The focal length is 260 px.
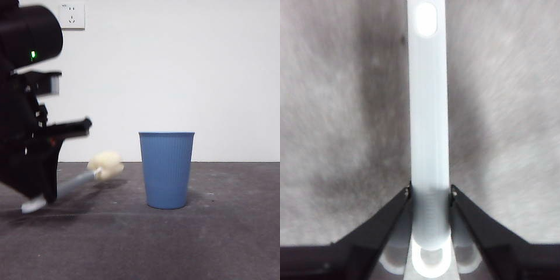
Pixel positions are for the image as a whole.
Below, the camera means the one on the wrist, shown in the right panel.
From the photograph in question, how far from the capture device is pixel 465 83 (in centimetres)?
16.1

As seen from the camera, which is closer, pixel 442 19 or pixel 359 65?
pixel 442 19

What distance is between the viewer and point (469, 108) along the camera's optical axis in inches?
6.27

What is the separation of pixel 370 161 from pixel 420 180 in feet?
0.145

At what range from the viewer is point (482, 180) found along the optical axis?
156 mm

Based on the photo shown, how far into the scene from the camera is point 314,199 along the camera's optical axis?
14.7 centimetres

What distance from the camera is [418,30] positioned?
116mm

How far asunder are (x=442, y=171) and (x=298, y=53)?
106 mm

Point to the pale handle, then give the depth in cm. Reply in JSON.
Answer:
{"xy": [429, 117], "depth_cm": 11.5}

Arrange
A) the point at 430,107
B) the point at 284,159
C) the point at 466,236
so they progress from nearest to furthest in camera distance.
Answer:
the point at 466,236
the point at 430,107
the point at 284,159

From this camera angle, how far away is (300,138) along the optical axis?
149 millimetres

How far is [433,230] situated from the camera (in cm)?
11.6

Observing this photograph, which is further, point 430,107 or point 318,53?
point 318,53

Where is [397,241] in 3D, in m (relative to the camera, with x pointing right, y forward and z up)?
(-0.008, 0.099, -0.038)

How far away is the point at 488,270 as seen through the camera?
2.89 inches

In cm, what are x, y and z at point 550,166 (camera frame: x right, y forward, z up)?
(8.0, 16.1, -1.6)

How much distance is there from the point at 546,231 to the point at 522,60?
0.106m

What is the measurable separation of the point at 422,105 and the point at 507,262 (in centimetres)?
7.3
